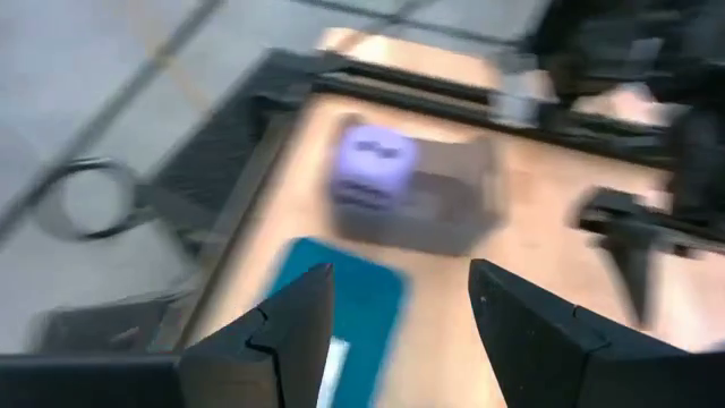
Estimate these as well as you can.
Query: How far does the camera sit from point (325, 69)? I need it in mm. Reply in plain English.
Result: The distance between the camera and point (325, 69) comes out to 564 mm.
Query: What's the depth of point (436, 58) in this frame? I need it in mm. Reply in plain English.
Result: The picture puts point (436, 58) at a depth of 623 mm.
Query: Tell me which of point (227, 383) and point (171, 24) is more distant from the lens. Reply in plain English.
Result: Checking point (227, 383) against point (171, 24), the farther from the camera turns out to be point (171, 24).
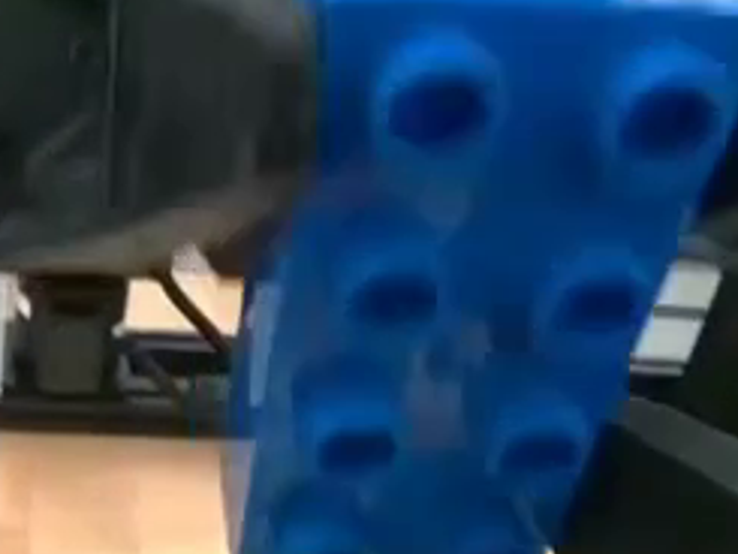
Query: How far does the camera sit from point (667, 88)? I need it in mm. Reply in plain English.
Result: The distance between the camera and point (667, 88) comes out to 73 mm.
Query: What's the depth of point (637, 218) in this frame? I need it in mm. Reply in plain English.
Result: The picture puts point (637, 218) at a depth of 80 mm.
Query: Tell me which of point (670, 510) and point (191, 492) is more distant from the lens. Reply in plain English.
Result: Checking point (670, 510) against point (191, 492), the farther from the camera turns out to be point (191, 492).
